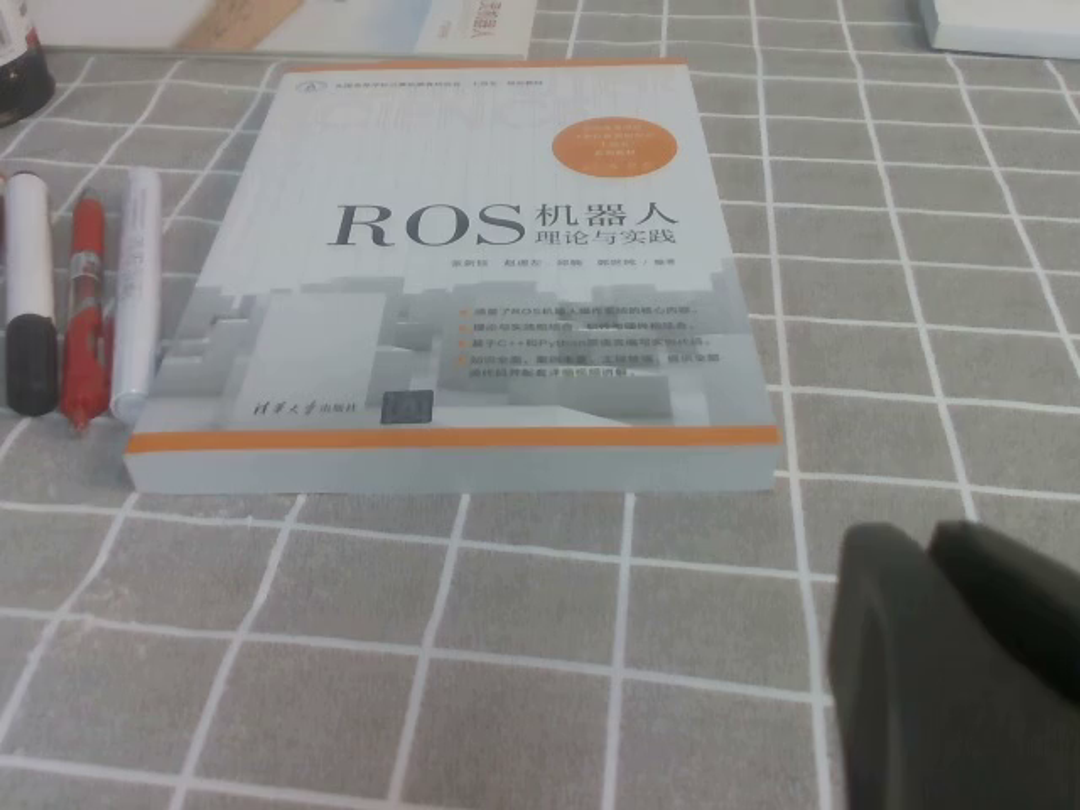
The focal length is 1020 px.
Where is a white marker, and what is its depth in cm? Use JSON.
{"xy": [140, 232], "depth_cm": 38.3}
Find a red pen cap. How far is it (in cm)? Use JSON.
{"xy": [88, 228], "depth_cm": 39.0}
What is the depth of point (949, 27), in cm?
52.8
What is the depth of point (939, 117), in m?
0.475
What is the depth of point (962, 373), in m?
0.336
